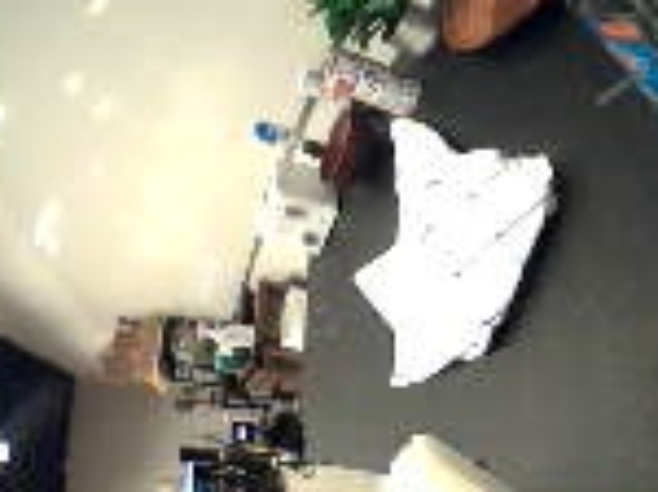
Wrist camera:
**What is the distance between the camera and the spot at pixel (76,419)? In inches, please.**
154.2 in

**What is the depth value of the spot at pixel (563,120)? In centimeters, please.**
27.9 cm

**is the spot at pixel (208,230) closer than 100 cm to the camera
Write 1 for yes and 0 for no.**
0

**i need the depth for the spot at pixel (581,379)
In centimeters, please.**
19.4 cm

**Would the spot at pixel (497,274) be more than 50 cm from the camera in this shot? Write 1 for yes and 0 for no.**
0

